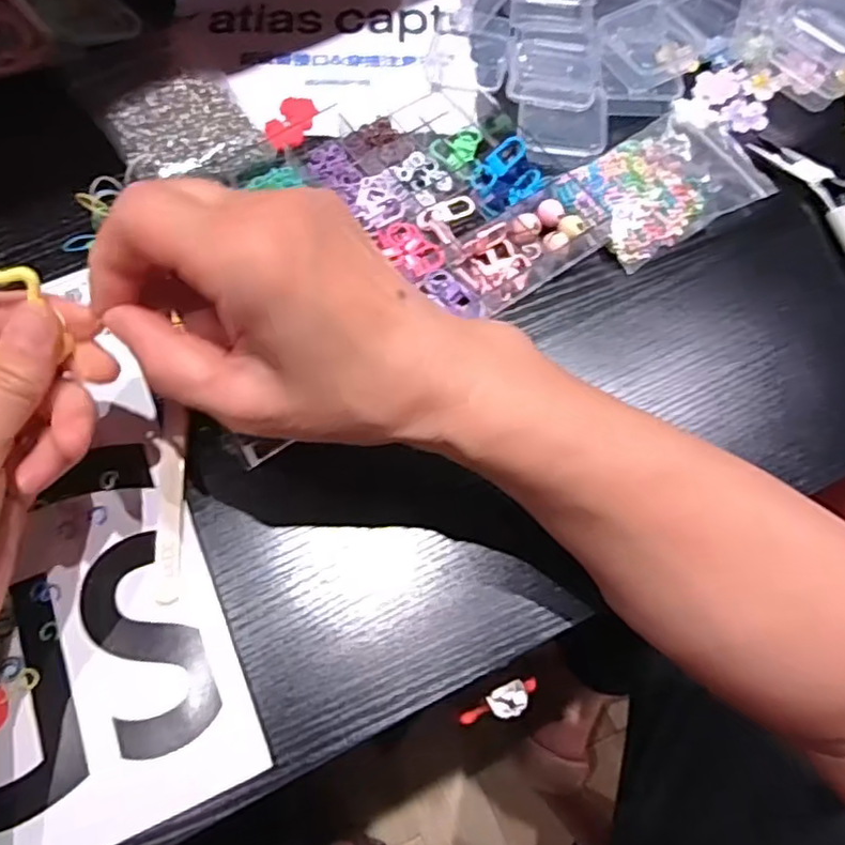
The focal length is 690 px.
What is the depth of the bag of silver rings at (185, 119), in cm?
38.4
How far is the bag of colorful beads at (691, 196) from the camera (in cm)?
35.9
